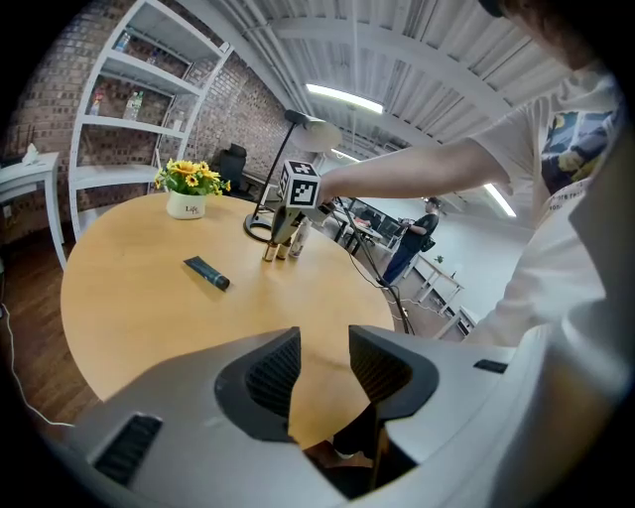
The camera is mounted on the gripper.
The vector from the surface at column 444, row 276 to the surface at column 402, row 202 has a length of 323 cm.
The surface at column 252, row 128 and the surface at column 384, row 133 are 283 cm apart.
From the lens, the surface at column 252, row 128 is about 216 cm away.
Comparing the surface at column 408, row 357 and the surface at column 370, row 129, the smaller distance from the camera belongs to the surface at column 408, row 357.
